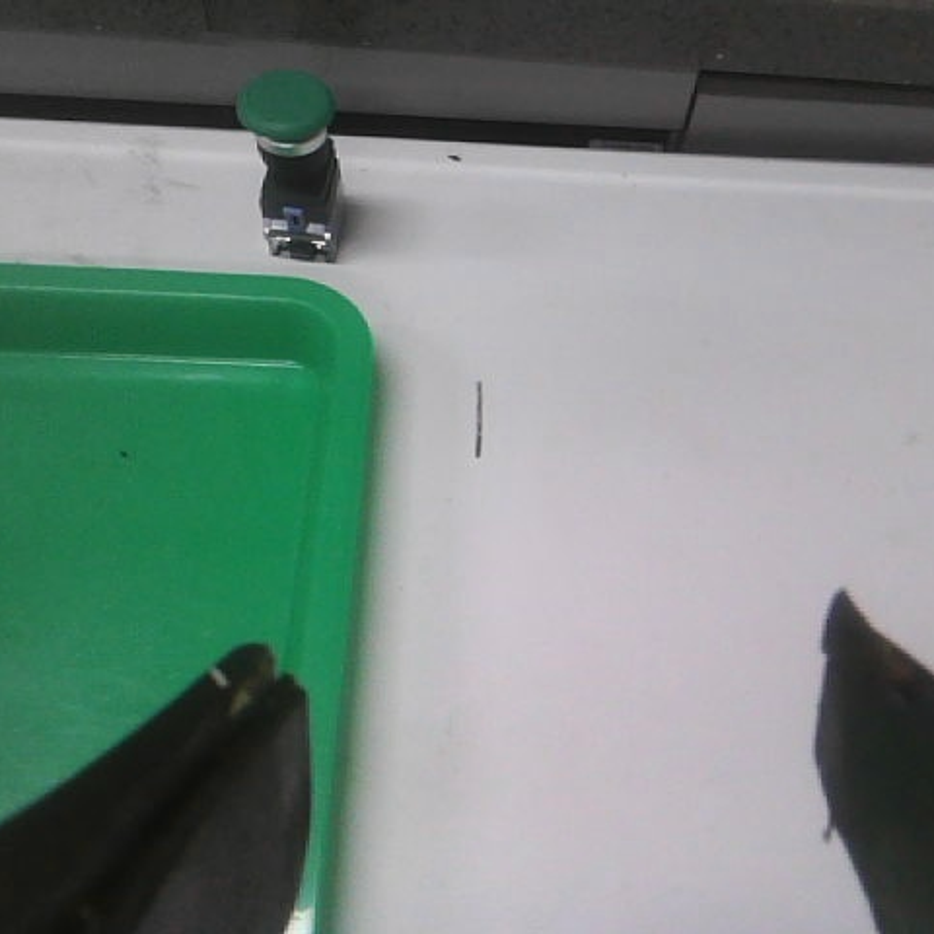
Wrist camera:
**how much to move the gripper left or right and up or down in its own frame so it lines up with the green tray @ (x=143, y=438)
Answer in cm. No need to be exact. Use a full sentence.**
Aligning the claw with the green tray @ (x=143, y=438) in the end effector's frame takes 16 cm to the left and 6 cm down.

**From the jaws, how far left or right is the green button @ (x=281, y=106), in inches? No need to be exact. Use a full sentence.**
I need to move sideways to line up with the green button @ (x=281, y=106), and the move is 4 in to the left.

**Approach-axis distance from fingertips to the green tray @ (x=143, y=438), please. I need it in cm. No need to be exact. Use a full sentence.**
The remaining forward travel before the fingers are even with the green tray @ (x=143, y=438) is 25 cm.

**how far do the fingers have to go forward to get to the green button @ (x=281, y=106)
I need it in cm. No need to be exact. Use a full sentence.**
Along where the gripper points, the separation between its tips and the green button @ (x=281, y=106) is 30 cm.

